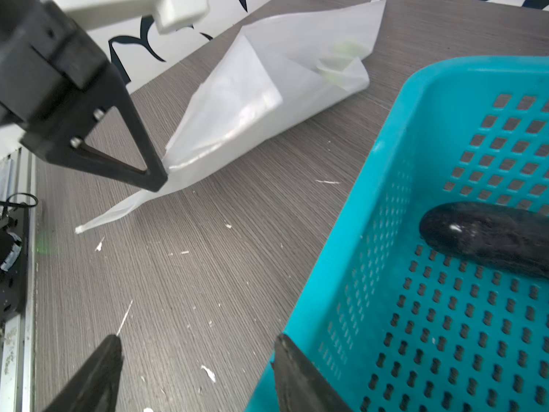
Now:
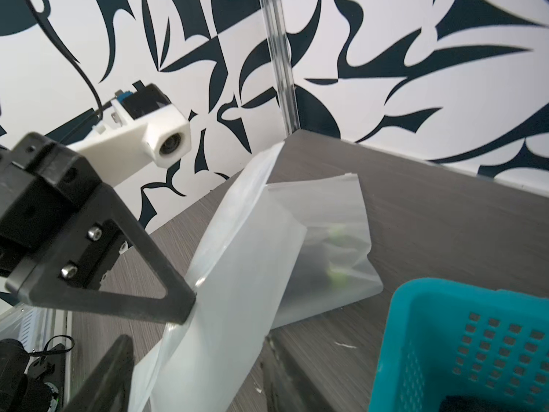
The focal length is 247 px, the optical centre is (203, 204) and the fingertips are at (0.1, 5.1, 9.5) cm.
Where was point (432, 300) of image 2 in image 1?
[453, 83]
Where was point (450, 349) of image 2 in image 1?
[446, 163]
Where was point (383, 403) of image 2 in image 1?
[373, 180]
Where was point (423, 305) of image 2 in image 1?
[438, 92]
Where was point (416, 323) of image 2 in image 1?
[423, 114]
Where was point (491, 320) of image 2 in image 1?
[524, 100]
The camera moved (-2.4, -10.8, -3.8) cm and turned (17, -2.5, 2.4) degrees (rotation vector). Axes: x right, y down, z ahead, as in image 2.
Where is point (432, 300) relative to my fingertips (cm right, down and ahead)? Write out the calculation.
In image 1: (453, 83)
Lens distortion: small, but non-square pixels can throw off triangulation
Estimated depth ≈ 21.2 cm
Right of the camera ≈ 19.8 cm
Down from the camera ≈ 7.7 cm
From the fingertips = (right, down, depth) - fingertips = (19.8, 7.7, 21.2) - (0.1, 5.1, 9.5) = (19.7, 2.6, 11.7) cm
Is that point where the fingertips would close? no
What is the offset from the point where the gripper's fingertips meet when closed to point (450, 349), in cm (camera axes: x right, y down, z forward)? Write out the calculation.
In image 1: (446, 163)
Lens distortion: small, but non-square pixels can throw off triangulation
Estimated depth ≈ 22.5 cm
Right of the camera ≈ 22.6 cm
Down from the camera ≈ 12.4 cm
From the fingertips = (right, down, depth) - fingertips = (22.6, 12.4, 22.5) - (0.1, 5.1, 9.5) = (22.5, 7.3, 13.0) cm
Is that point where the fingertips would close? no
